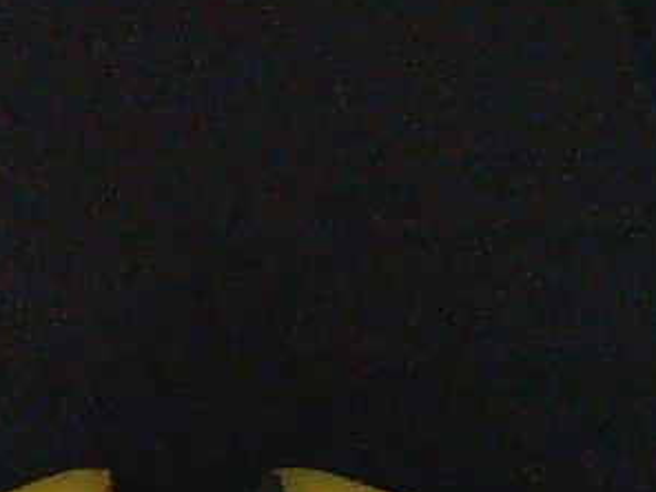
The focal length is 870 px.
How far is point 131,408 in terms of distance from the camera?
0.306ft

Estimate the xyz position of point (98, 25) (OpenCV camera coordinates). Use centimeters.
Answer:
(-2.2, -2.1, 8.0)

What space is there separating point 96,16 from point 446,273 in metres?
0.043

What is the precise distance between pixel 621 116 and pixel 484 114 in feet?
0.041

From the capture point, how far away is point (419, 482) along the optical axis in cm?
9.9

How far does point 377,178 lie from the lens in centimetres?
8.7

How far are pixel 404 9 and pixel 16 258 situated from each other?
46 millimetres

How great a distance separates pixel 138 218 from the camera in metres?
0.086

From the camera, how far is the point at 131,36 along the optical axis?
8.0cm

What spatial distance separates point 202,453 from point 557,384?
3.8cm

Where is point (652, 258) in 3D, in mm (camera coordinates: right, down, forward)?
(31, 1, 91)

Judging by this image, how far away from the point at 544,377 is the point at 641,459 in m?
0.014

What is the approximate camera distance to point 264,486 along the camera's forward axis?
0.308ft

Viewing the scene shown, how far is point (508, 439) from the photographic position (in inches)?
3.85

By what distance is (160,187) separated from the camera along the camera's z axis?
8.5 cm

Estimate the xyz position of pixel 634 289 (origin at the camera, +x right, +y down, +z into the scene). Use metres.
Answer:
(0.030, 0.004, 0.092)

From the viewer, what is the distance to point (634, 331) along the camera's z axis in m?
0.094
